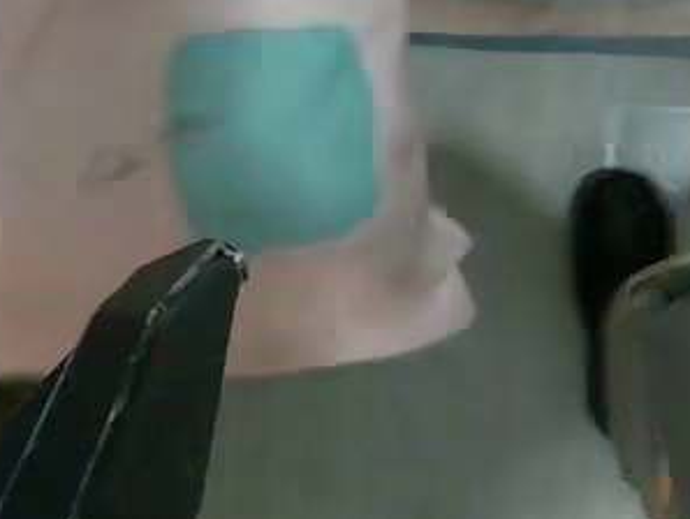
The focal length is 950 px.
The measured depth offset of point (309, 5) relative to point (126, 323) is 93 millimeters.
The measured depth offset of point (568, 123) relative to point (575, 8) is 274 millimeters.
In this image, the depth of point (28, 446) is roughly 78 millimeters.
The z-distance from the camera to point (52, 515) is 72 millimeters.
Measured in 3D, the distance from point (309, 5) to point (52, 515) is 128 millimeters.
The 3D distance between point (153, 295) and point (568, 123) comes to 586 millimeters.
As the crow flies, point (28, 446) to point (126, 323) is 14 millimeters.
